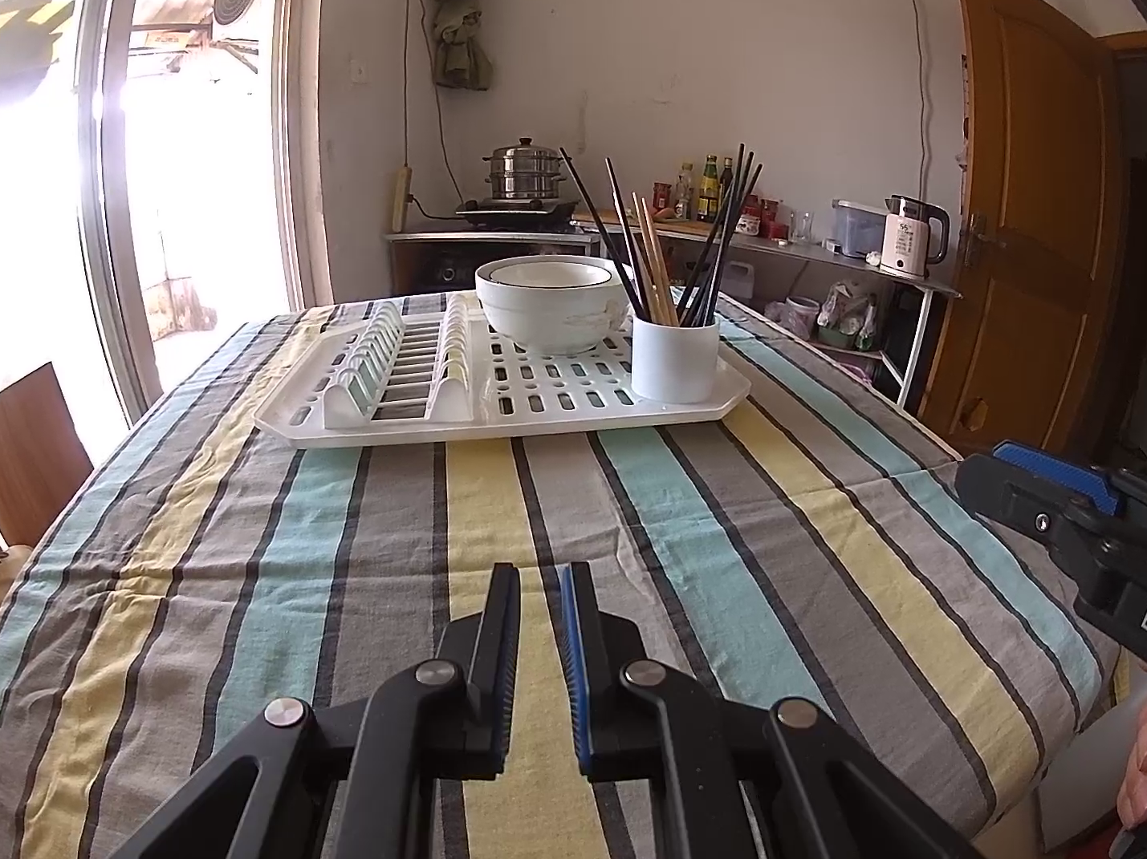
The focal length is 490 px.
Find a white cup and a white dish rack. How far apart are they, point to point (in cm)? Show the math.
White cup: at (673, 361), depth ~ 34.9 cm
White dish rack: at (388, 378), depth ~ 41.8 cm
Difference across the image ~ 23.2 cm
Depth difference = 41.8 - 34.9 = 6.9 cm
Distance = sqrt(difference across the image**2 + depth difference**2) = sqrt(23.2**2 + 6.9**2) = 24.2 cm
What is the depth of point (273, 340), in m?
0.547
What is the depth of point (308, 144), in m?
1.138
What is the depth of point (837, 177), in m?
1.334
